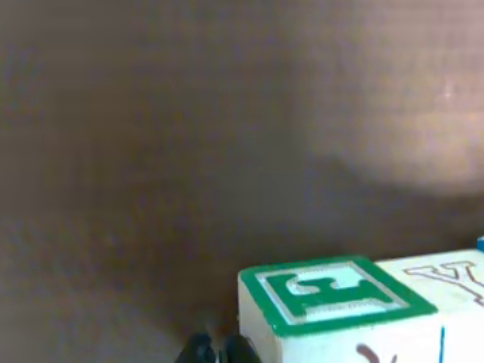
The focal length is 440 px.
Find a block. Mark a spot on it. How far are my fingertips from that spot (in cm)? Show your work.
Where the fingertips would meet: pixel (216, 356), depth ≈ 9.5 cm
Block: pixel (340, 328), depth ≈ 7.6 cm
Ahead = object depth - fingertip depth = 7.6 - 9.5 = -1.9 cm
Right of the fingertips ≈ 2.2 cm
Down from the fingertips ≈ -1.2 cm
Distance = sqrt(ahead^2 + right^2 + down^2) = sqrt((-1.9)^2 + 2.2^2 + (-1.2)^2) = 3.1 cm
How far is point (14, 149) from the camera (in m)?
0.08
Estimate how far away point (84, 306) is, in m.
0.09
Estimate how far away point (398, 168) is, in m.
0.10
